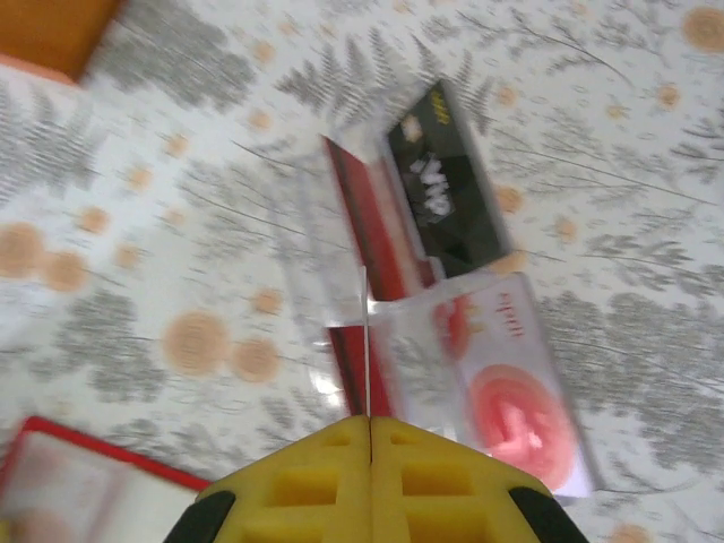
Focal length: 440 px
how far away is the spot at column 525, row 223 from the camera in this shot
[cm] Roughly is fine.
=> It's roughly 30 cm from the lens.
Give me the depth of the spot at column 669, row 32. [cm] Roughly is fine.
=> It's 33 cm away.
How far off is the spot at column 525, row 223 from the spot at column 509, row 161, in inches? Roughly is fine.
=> My estimate is 2 in.
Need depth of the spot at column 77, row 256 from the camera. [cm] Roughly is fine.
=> The depth is 30 cm.
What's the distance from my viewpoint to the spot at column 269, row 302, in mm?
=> 292 mm, roughly.
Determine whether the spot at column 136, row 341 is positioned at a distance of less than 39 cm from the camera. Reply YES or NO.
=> YES
